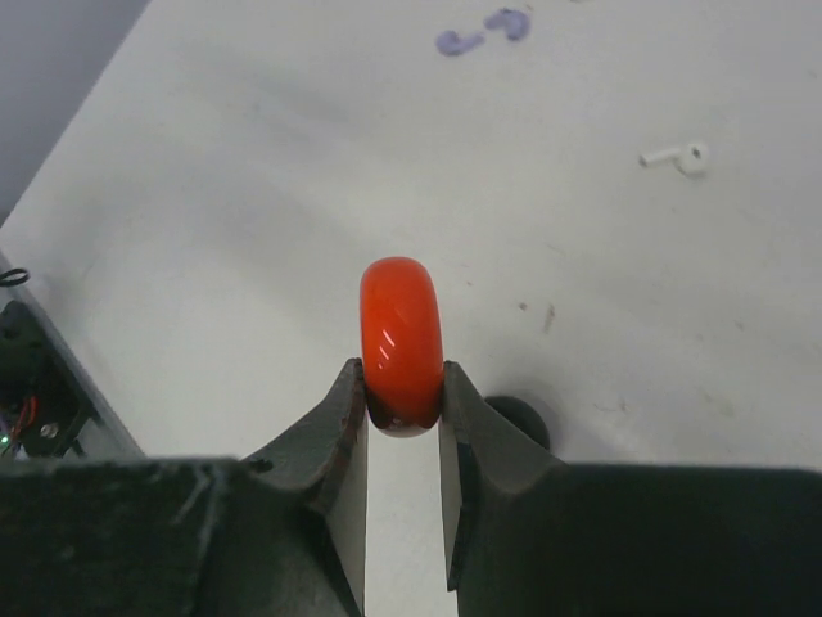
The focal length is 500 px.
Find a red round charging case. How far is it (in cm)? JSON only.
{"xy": [401, 337], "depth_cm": 12.1}
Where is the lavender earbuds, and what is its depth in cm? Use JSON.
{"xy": [515, 22], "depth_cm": 32.3}
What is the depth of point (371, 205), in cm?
34.0
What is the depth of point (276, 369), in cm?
33.6
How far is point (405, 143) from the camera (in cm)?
34.3
